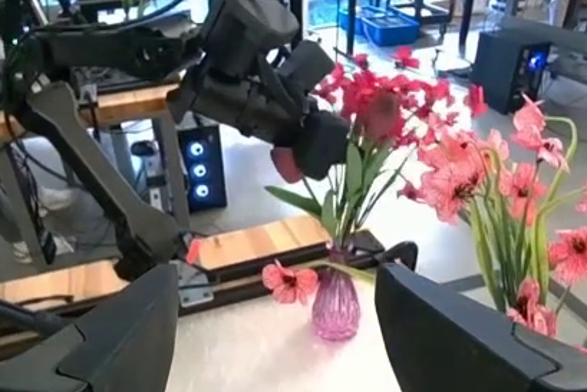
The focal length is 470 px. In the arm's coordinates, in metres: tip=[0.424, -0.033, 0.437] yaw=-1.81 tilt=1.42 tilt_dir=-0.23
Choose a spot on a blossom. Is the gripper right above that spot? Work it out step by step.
Blossom: at (290, 283)
Where the gripper would land: below the picture
Gap right in the picture ≈ 0.009 m
Gap up in the picture ≈ 0.156 m
Picture right, in the arm's axes = (cos(yaw), sin(yaw)) = (cos(-1.81), sin(-1.81)) = (-0.237, -0.972)
Picture up, in the arm's axes = (-sin(yaw), cos(yaw)) = (0.972, -0.237)
Move = gap right × picture right + gap up × picture up = 0.009 × (-0.237, -0.972) + 0.156 × (0.972, -0.237) = (0.149, -0.046) m
Target = tip + move = (0.424, -0.033) + (0.149, -0.046) = (0.573, -0.079) m
Length of the move = √(0.149² + (-0.046)²) = 0.156 m
Lined up (within 0.02 m)? 0.156 ≥ 0.02, so no
